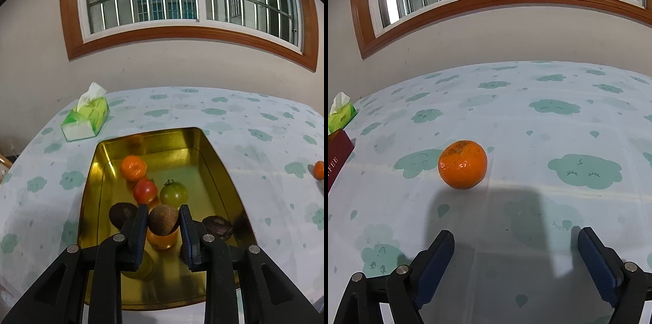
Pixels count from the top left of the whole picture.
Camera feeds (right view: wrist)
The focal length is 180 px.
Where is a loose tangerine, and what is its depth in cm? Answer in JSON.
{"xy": [462, 164], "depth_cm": 13.3}
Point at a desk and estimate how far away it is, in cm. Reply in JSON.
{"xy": [575, 125], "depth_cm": 20.1}
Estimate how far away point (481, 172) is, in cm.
14.3
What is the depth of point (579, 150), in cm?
17.3
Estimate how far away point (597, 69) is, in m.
0.381
